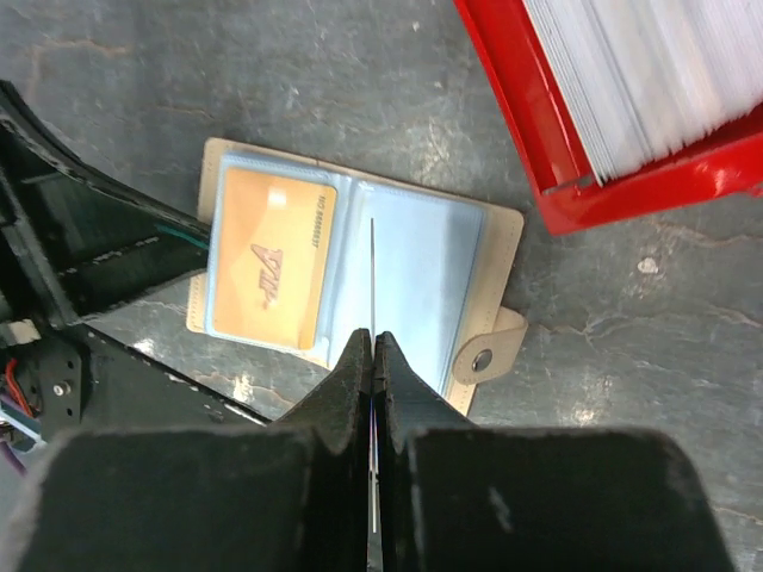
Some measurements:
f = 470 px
### When the red tray seen at (x=721, y=163) is moved to the orange-gold credit card, does it go right or left in the photo?
Left

### Assuming the orange-gold credit card stays put, should the red tray seen at (x=721, y=163) be carried down or up in the picture to reach it?
Down

### The red tray seen at (x=721, y=163) is staying where it is; to get the orange-gold credit card there, must it go farther from the camera or closer to it?
Closer

### Would the orange-gold credit card turn out narrow enough for fingers spreading to 8 cm? (yes/no)
Yes

